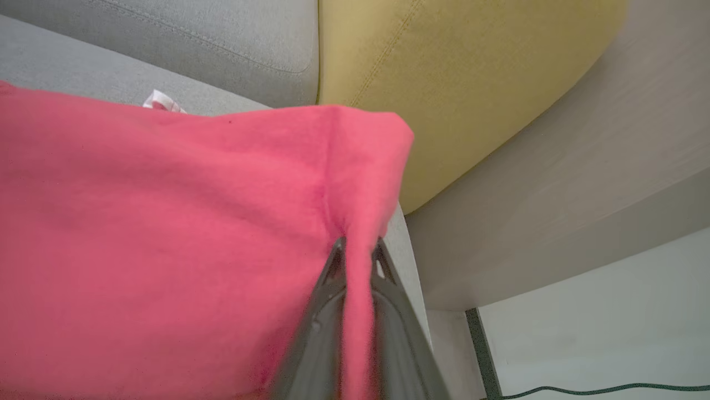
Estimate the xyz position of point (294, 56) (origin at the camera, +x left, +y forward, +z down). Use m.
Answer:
(0.099, 0.443, -0.271)

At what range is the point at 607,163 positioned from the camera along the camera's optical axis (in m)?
0.380

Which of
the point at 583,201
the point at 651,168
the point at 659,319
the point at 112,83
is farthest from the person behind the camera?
the point at 659,319

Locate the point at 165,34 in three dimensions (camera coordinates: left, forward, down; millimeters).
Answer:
(237, 330, -234)

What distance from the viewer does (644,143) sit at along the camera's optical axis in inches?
13.71

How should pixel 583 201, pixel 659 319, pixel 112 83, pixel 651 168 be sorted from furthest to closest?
pixel 659 319
pixel 583 201
pixel 651 168
pixel 112 83

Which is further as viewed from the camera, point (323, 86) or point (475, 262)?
point (475, 262)

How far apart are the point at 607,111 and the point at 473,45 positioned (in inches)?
9.15

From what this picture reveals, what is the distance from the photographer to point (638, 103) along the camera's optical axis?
1.152 ft

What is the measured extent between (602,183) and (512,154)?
5.61 inches

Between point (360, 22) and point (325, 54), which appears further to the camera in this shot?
point (325, 54)

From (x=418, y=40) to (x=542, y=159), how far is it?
0.288 meters

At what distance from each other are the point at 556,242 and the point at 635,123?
19.8 cm

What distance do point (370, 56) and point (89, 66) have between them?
301mm

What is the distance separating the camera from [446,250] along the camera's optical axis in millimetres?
596

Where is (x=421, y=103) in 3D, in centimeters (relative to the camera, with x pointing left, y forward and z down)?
(-9.5, 38.8, -17.0)

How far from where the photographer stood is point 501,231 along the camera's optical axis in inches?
19.76

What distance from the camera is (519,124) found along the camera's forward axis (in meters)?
0.447

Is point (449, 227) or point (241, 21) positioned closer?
point (241, 21)

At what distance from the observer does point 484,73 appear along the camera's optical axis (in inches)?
14.08

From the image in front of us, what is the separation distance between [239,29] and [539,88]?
0.442 m

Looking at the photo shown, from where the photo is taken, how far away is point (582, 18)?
1.047 ft

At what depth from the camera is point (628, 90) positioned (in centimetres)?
36.0
